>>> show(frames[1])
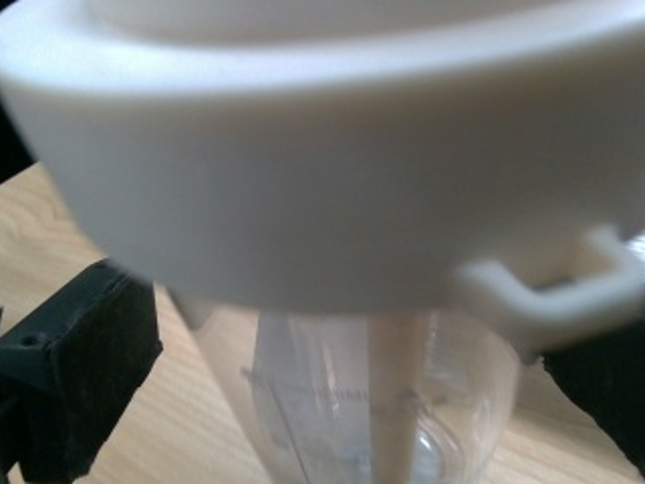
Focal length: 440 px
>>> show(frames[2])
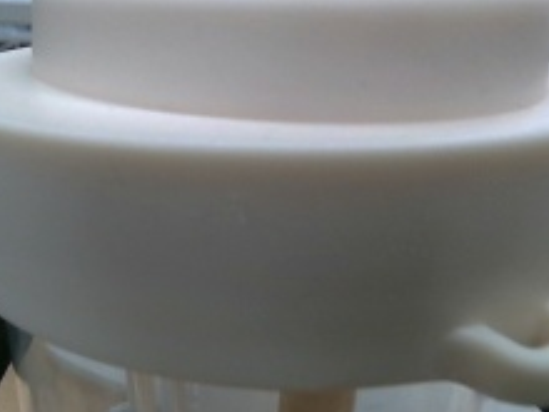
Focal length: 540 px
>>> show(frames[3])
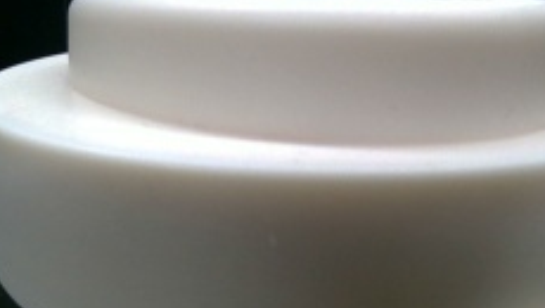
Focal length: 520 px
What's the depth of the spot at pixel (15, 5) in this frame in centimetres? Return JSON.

{"result_cm": 115.2}

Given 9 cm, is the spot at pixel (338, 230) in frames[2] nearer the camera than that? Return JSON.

{"result": true}

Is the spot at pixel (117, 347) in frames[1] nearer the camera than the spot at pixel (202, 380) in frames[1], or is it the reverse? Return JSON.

{"result": "spot at pixel (117, 347) in frames[1]"}

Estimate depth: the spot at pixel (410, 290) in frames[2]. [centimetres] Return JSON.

{"result_cm": 4.9}

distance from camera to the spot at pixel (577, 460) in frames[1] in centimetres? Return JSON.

{"result_cm": 16.1}

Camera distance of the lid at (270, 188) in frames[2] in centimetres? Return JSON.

{"result_cm": 4.3}

